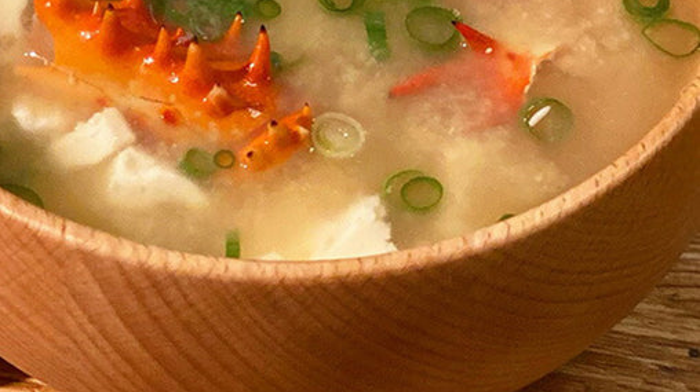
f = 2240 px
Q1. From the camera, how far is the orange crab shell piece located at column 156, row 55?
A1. ~11.0 in

